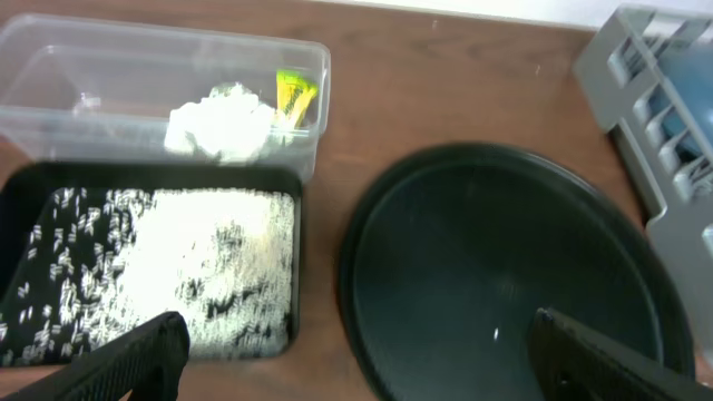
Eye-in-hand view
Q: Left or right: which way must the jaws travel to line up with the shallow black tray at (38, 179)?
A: left
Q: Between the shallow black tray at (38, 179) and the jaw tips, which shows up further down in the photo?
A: the jaw tips
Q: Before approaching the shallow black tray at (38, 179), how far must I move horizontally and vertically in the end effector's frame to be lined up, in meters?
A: 0.316m to the left, 0.064m down
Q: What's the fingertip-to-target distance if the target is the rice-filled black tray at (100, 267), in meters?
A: about 0.343m
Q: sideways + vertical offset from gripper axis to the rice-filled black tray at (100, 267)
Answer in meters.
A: 0.243m to the left, 0.132m down
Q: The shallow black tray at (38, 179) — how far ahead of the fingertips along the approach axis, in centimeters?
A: about 25.3cm
